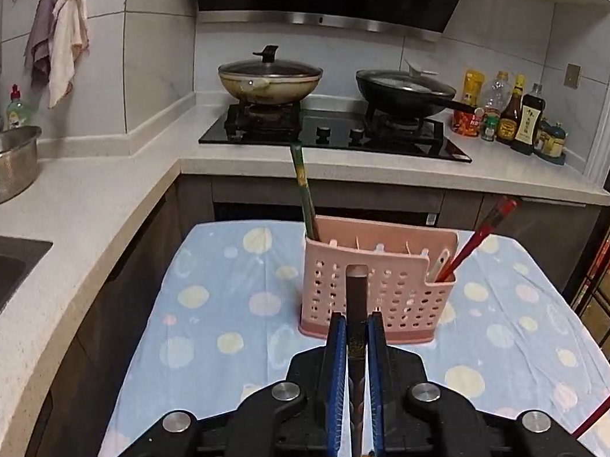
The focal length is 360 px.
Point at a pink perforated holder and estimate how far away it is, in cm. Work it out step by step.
Position in the image: (391, 288)
Edges: (303, 275), (452, 288)
Apparent size = √((452 − 303)² + (288 − 275)²) = 150 px
Real size ≈ 17.8 cm
Depth = focal length × real size / apparent size = 360 × 17.8 / 150 = 42.7 cm
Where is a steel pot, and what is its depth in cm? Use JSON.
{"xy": [256, 81], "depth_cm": 86.9}
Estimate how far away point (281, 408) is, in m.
0.069
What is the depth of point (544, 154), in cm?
119.2
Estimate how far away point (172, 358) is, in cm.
37.0
